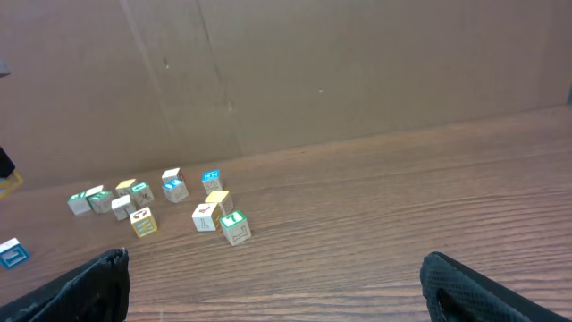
Tap the teal-sided cube located at (x=14, y=255) on its side farthest from the white football cube located at (x=173, y=188). Does it scoot left or right as the camera sees it?
Right
Trimming one side off the image so that the white football cube located at (x=173, y=188) stays in, which side goes, the right or left?
Right
When the teal-sided cube located at (x=14, y=255) is dragged toward the photo's centre, which side of it leads, left or right?
Right
